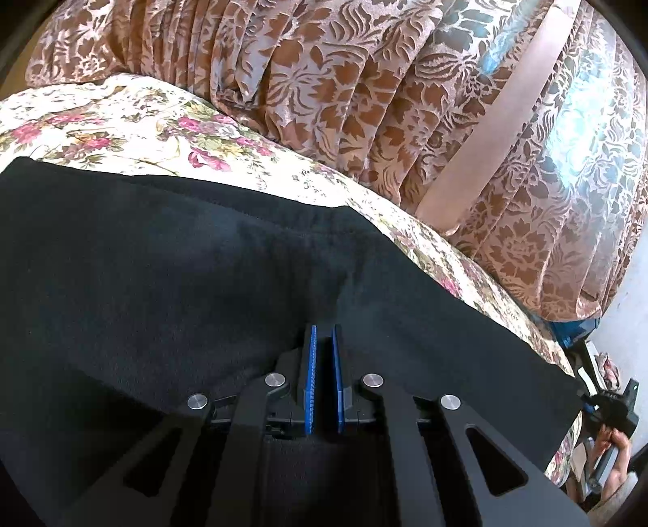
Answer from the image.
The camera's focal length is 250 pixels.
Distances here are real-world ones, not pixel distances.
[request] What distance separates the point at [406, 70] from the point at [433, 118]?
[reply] ~10.9 centimetres.
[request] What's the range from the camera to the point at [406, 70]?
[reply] ~32.4 centimetres.
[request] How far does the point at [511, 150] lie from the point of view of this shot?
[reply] ~40.1 centimetres.
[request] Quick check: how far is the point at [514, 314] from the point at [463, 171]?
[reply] ~40.3 centimetres.
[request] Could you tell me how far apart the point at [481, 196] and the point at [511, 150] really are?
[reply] ~14.8 centimetres.
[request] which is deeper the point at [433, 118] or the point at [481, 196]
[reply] The point at [481, 196].
